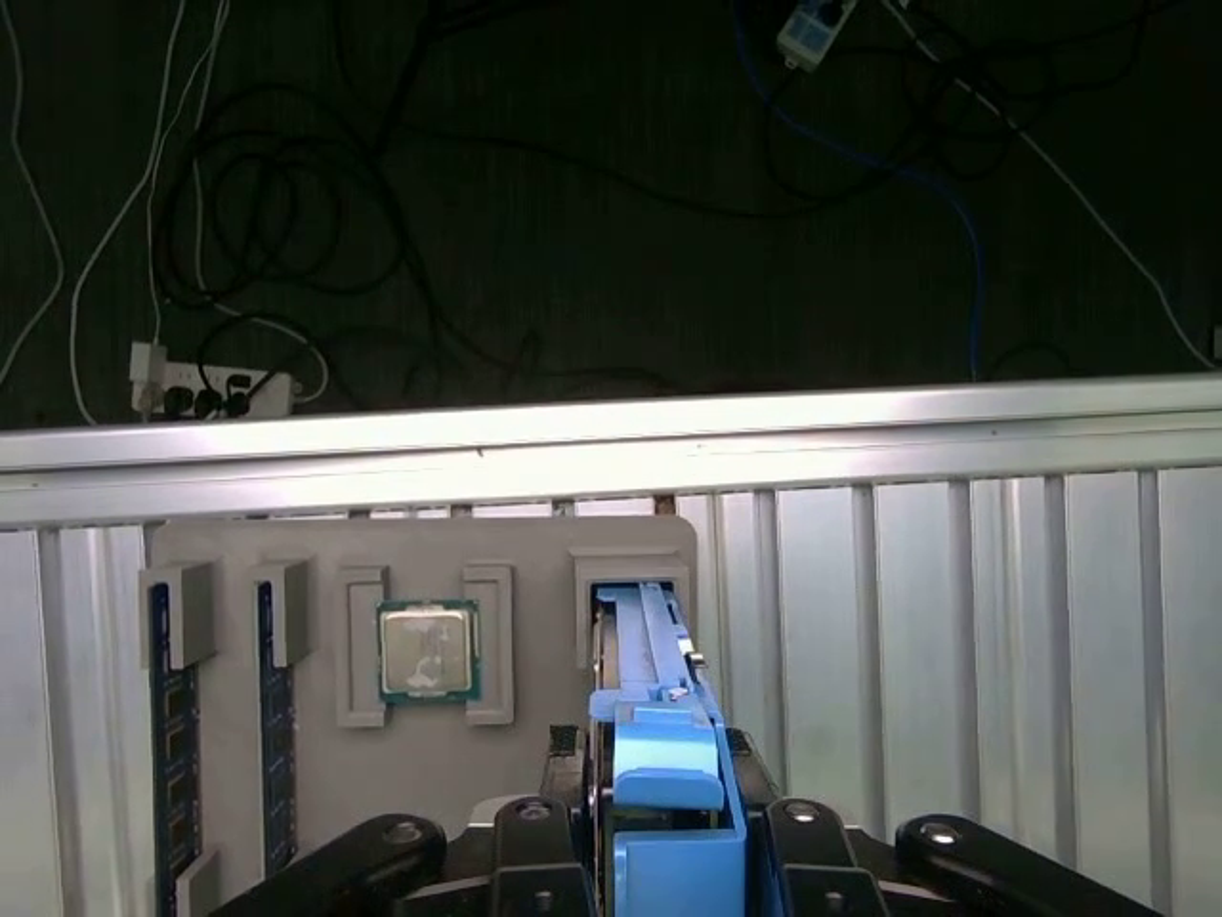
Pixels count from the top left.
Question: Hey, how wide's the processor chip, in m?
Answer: 0.035

